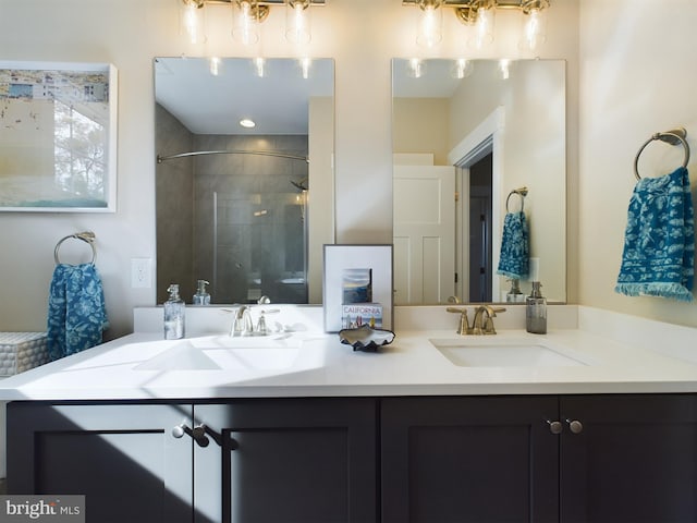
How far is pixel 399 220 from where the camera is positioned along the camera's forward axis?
152 centimetres

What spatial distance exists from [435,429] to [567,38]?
171 cm

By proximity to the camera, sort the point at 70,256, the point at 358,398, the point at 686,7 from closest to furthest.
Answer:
the point at 358,398
the point at 686,7
the point at 70,256

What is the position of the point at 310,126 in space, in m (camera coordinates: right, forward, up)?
(-0.16, 1.51, 0.58)

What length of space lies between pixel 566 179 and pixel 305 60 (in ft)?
4.06

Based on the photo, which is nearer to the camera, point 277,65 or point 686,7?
point 686,7

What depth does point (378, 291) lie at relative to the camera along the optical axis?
1.45m

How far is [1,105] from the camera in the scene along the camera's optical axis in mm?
1451

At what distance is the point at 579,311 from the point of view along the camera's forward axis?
153cm

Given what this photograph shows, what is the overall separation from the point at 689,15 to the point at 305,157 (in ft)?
4.34

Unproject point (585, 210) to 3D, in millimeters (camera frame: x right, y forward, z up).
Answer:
(1013, 1515, 217)

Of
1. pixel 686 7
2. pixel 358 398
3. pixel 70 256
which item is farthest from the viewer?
pixel 70 256

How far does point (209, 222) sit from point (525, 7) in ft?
5.29

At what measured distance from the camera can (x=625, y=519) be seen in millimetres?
912

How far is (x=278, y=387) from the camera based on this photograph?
0.87m

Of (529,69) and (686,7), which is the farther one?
(529,69)

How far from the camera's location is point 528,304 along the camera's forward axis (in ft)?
4.87

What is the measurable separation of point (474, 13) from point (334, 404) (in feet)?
5.38

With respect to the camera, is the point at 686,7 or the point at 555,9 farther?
the point at 555,9

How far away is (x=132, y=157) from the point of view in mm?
1496

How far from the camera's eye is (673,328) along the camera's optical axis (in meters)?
1.10

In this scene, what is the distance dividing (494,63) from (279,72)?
36.4 inches

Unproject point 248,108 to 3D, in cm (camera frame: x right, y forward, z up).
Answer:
(-43, 152, 66)
